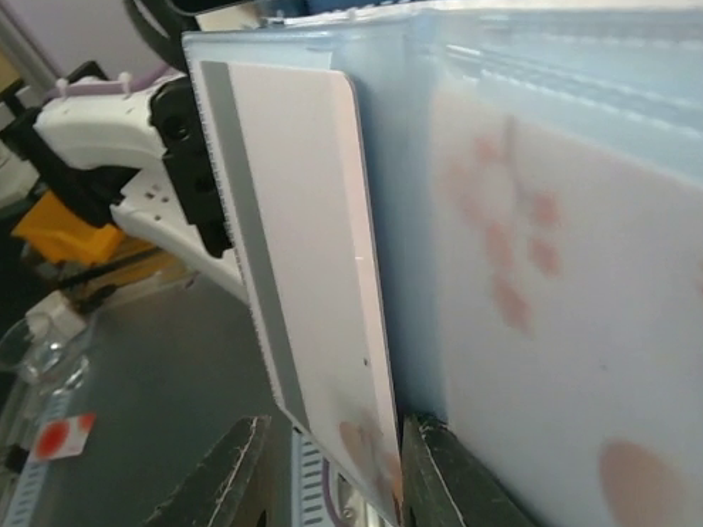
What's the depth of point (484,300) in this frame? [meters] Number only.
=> 0.068
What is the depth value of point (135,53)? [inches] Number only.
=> 24.8
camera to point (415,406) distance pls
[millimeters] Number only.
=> 94
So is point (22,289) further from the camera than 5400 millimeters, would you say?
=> Nope.
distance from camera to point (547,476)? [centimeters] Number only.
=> 7.0
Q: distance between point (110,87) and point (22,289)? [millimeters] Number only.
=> 2615
